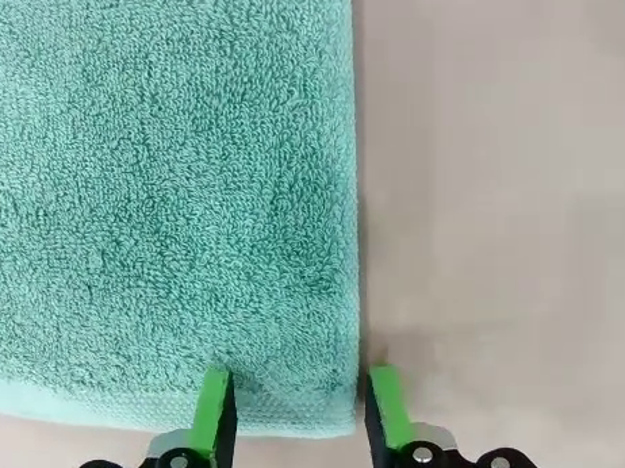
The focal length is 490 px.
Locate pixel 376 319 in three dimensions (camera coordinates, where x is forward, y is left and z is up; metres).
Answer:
(0.147, -0.020, -0.026)

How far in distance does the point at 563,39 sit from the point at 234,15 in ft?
0.299

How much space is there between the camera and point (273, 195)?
5.38 inches

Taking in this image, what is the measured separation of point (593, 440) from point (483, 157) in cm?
12.3

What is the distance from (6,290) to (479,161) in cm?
16.1

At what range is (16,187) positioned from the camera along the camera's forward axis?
13.9 cm

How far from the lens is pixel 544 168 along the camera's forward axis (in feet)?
0.429

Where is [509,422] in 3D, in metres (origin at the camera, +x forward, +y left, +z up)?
(0.158, -0.071, -0.067)

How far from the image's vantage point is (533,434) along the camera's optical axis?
159 millimetres

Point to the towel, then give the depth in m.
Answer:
(114,161), 0.135 m

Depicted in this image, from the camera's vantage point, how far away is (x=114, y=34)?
0.124m

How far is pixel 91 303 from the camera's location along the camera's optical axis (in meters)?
0.149

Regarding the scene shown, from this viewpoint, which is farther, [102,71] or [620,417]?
[620,417]

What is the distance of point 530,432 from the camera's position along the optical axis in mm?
159

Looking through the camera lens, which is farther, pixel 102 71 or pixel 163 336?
pixel 163 336

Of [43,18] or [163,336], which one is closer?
[43,18]

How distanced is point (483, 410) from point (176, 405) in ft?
0.354

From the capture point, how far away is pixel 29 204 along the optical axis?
140mm
